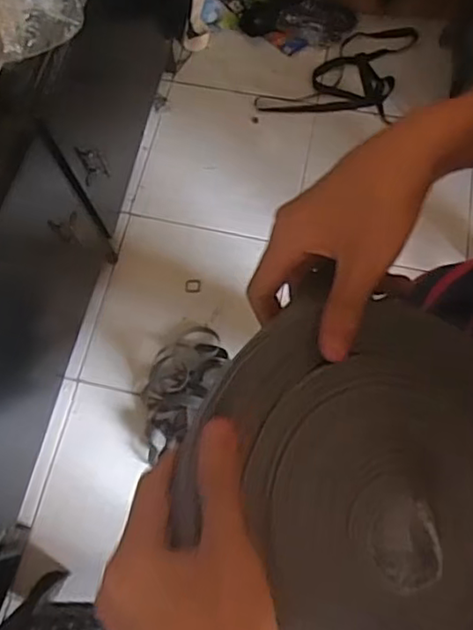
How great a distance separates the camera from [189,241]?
1435 millimetres

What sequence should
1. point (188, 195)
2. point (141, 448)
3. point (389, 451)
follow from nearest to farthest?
point (389, 451) < point (141, 448) < point (188, 195)

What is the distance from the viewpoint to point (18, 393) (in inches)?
54.27

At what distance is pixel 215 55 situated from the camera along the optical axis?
4.998 ft

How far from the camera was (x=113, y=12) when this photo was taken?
1.33 meters

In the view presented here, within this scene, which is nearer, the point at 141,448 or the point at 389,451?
the point at 389,451

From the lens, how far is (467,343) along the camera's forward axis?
0.35m

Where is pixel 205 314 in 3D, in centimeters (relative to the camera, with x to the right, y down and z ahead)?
(-7.0, -1.3, 138.3)

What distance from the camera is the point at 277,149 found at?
4.915 feet

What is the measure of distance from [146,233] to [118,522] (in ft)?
1.98

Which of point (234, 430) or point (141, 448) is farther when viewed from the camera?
point (141, 448)

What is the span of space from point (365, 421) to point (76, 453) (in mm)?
1148

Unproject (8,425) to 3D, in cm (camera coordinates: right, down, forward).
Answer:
(-48.6, 21.8, 137.4)

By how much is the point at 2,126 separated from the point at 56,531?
0.85 metres

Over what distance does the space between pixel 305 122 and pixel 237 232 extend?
343 millimetres

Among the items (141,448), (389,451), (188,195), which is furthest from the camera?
(188,195)

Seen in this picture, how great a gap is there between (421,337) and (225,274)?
1077mm

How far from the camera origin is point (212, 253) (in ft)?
4.68

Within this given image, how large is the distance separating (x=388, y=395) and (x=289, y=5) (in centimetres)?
144.0

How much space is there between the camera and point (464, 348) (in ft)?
1.13

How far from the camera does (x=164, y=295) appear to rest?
139.5 cm

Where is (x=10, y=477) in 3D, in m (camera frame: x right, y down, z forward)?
(-0.472, 0.318, 1.368)

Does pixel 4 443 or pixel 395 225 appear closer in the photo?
pixel 395 225
